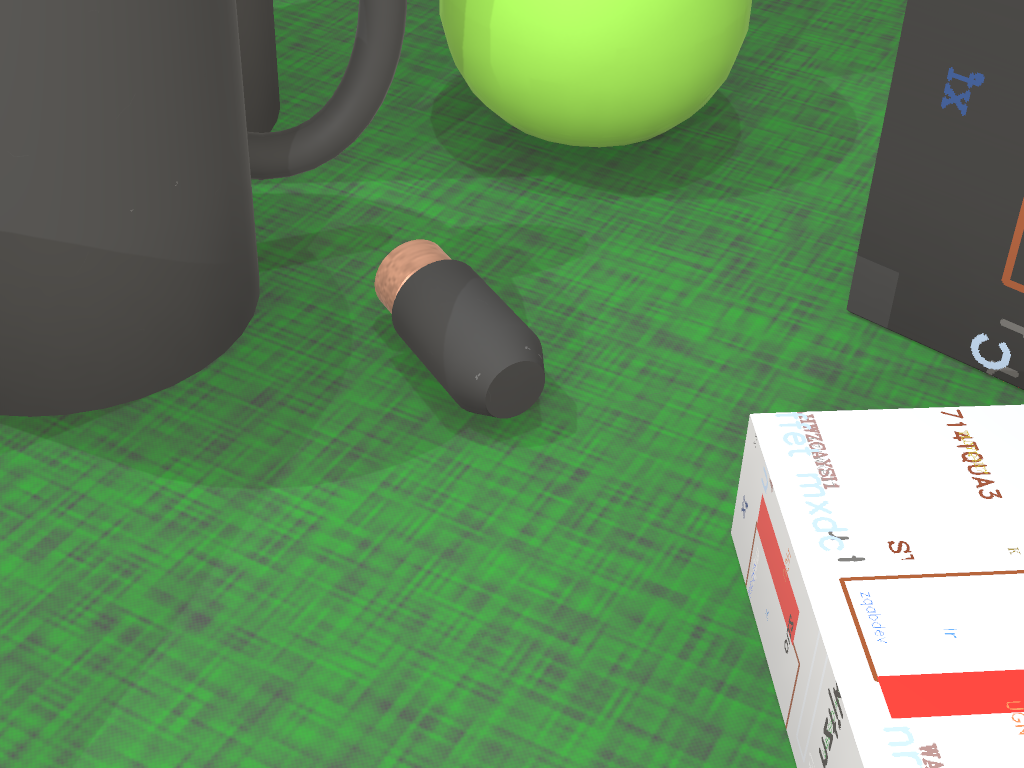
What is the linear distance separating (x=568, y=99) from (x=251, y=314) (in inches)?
3.52

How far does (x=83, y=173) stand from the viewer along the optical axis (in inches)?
10.94

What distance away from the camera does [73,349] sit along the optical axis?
0.980 feet

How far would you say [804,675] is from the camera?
0.782 feet

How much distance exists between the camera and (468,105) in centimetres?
41.1

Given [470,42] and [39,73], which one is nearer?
[39,73]

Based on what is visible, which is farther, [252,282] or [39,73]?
[252,282]

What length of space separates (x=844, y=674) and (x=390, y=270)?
139mm

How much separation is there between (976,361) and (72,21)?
0.189 meters

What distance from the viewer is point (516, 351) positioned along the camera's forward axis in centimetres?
29.8

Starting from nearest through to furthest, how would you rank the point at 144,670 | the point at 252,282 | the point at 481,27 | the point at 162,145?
the point at 144,670 < the point at 162,145 < the point at 252,282 < the point at 481,27

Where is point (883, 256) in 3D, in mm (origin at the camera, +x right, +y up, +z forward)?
(78, 27, 329)

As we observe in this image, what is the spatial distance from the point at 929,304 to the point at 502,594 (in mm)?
116

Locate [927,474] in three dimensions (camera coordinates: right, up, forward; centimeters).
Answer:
(6.8, -1.5, 25.6)

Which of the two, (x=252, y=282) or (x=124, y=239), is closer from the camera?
(x=124, y=239)

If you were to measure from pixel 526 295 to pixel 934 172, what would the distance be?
9.0 cm

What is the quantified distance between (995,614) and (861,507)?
28 millimetres

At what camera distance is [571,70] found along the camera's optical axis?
13.99 inches

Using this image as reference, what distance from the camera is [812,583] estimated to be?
0.236 meters

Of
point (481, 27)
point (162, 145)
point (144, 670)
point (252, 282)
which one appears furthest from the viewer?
point (481, 27)

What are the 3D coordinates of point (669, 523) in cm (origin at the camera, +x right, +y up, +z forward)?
(2.9, -2.6, 28.8)

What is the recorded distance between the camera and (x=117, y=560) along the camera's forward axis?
0.907ft

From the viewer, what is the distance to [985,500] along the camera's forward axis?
0.825ft
